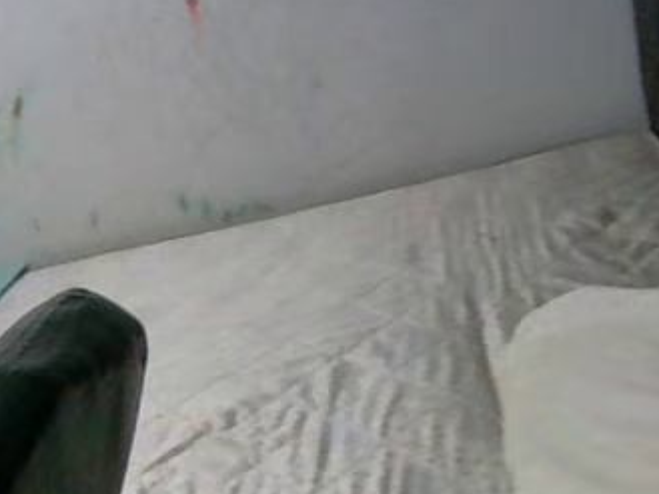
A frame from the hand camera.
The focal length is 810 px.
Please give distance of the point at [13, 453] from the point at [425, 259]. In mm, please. 1085
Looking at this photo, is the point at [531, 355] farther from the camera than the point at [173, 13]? nope
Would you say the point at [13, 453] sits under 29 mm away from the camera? nope
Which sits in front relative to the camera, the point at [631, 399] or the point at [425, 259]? point at [631, 399]
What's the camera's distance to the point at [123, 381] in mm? 92
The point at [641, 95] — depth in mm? 1297
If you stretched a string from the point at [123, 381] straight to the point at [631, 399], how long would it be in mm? 496
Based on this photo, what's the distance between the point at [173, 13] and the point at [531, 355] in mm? 944
